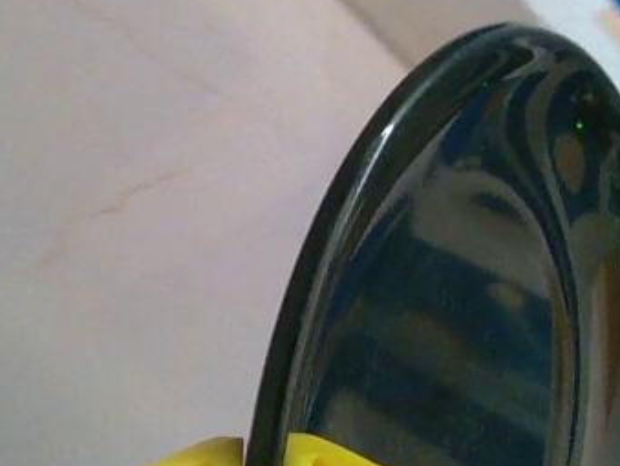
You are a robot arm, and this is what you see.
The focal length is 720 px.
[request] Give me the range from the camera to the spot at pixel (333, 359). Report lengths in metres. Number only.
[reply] 0.134
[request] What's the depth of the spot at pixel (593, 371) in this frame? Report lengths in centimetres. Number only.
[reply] 18.5
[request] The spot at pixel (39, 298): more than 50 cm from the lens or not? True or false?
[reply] False
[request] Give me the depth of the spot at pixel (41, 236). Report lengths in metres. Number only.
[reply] 0.297
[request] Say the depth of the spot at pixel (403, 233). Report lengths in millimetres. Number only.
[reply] 145
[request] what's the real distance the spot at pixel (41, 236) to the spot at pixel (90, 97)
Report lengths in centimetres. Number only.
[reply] 7.9
